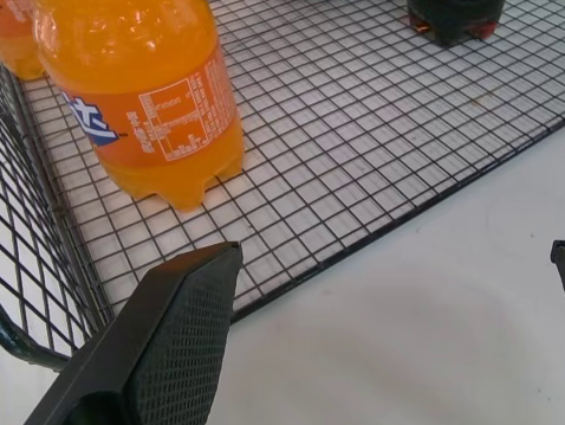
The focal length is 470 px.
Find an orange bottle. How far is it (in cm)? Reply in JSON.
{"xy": [143, 68], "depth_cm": 16.2}
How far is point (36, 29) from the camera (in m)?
0.158
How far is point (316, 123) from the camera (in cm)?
25.0
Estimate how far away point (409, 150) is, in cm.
23.3
